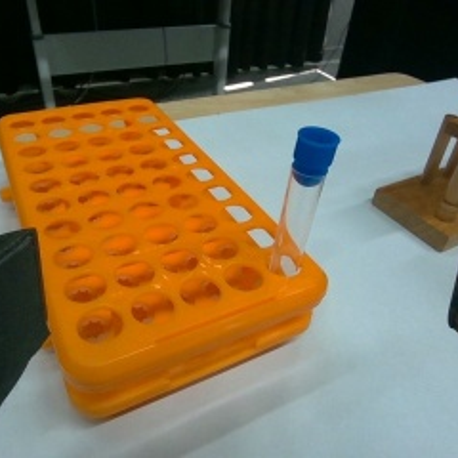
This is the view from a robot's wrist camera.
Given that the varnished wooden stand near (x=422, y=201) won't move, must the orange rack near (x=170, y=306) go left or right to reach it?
right
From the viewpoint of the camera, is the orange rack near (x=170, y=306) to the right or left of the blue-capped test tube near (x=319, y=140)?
left
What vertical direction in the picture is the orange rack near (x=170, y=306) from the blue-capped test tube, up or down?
down
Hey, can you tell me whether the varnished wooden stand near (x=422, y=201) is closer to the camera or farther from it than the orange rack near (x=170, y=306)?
farther
